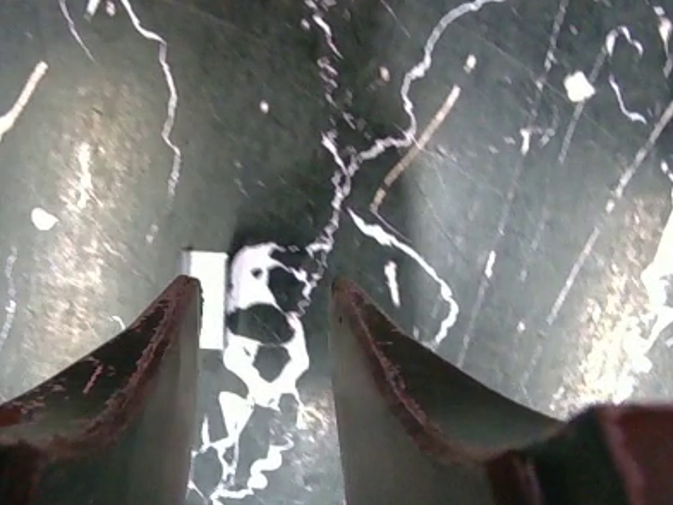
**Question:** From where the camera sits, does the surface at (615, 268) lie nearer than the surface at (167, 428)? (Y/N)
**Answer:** N

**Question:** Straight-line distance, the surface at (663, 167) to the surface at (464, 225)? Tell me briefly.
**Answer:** About 2.0 in apart.

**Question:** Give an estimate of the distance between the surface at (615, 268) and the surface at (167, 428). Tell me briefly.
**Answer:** I get 4.8 in.

